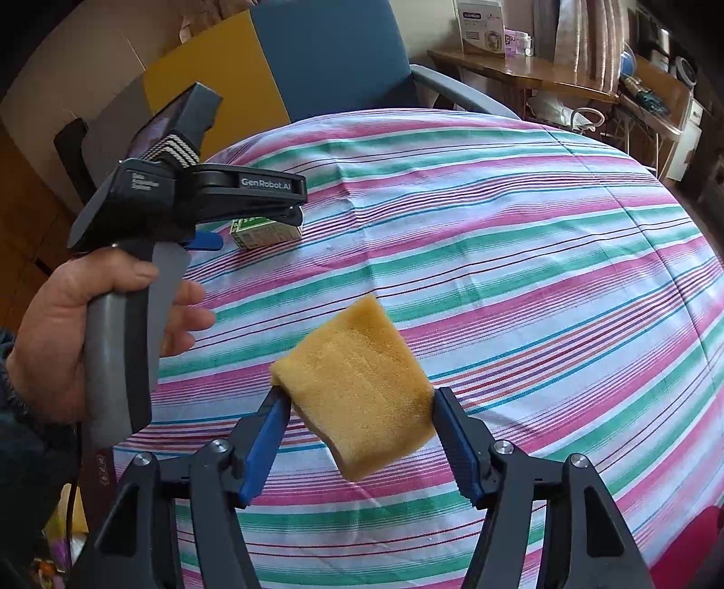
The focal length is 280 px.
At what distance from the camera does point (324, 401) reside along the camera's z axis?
107 mm

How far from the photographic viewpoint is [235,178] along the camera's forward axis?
0.128 m

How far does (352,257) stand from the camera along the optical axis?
240 mm

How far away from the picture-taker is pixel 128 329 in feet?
0.329

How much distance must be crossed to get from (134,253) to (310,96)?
0.742m

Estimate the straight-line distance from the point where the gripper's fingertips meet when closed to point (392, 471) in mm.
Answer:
68

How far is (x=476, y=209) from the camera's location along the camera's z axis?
239 millimetres

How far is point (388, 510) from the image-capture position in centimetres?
14.1

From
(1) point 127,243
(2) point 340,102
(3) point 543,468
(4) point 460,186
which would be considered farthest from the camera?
(2) point 340,102

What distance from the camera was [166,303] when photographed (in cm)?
12.5

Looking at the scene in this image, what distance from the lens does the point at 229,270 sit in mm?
269

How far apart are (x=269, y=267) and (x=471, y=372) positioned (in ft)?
0.662

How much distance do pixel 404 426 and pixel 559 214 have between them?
0.866ft

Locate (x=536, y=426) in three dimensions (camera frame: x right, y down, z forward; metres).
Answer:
(0.116, 0.072, 0.144)

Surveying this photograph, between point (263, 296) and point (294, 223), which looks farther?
point (263, 296)

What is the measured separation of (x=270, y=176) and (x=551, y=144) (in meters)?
0.393

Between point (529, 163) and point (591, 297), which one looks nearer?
point (591, 297)

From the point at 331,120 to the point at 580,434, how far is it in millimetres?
414

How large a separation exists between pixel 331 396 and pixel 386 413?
24mm

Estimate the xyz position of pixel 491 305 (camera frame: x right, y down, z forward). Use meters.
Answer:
(0.099, -0.008, 0.193)

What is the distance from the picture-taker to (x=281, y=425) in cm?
10.3

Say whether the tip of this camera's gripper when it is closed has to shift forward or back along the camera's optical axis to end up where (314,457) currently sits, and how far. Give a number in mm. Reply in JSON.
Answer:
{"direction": "forward", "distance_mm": 39}

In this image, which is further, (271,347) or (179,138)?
(271,347)

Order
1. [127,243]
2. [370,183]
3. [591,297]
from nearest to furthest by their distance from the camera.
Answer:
[127,243]
[591,297]
[370,183]

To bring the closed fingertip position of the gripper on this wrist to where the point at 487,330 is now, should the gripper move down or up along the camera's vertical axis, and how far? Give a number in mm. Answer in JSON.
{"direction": "up", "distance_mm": 26}

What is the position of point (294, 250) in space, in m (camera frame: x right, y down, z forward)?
(-0.064, -0.064, 0.261)

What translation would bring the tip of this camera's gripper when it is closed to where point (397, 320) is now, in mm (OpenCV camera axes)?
(26, -34, 75)
